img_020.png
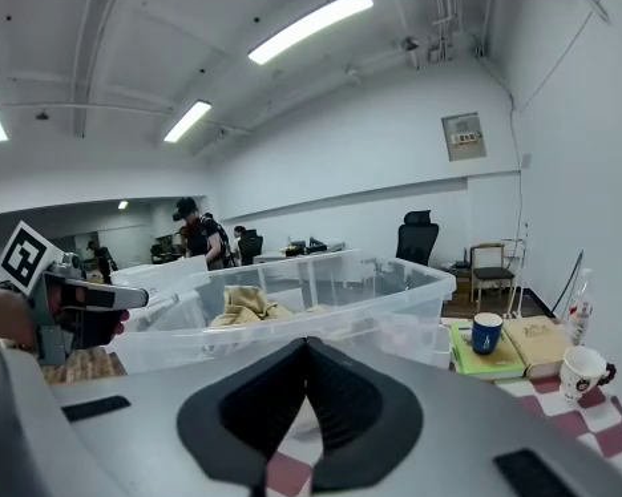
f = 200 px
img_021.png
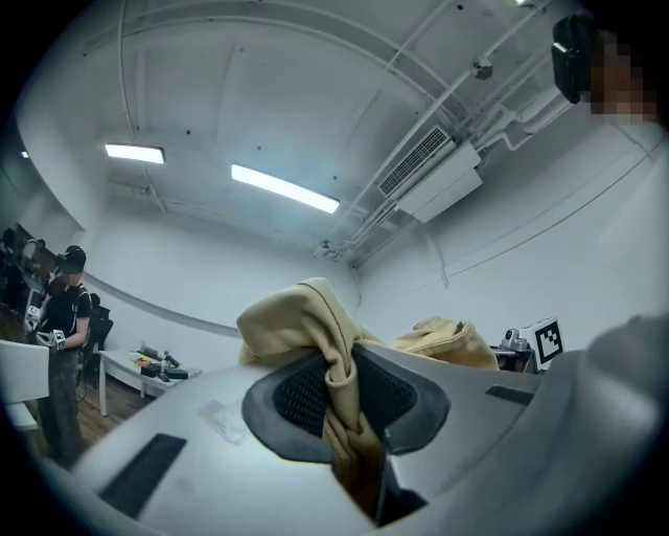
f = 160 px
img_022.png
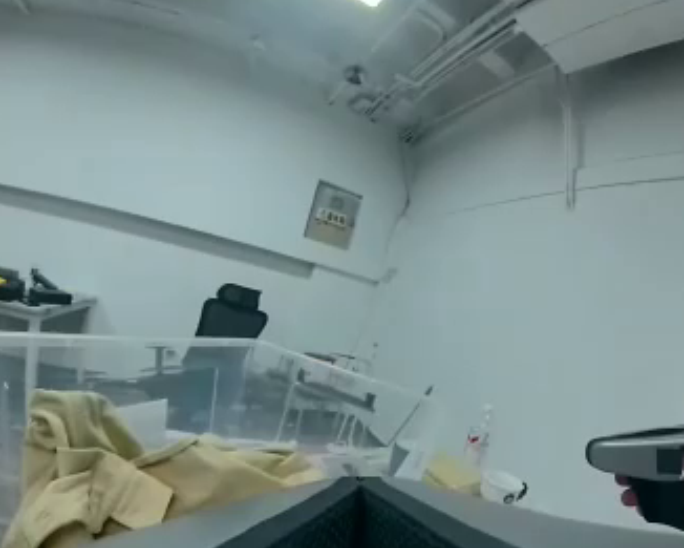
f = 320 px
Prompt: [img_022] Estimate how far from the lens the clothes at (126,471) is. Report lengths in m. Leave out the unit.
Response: 0.25

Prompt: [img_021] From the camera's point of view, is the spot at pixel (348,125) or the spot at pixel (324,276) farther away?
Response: spot at pixel (324,276)

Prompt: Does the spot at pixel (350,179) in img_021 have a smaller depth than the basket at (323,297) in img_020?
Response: Nope.

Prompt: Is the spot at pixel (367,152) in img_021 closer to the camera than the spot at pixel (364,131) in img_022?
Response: Yep.

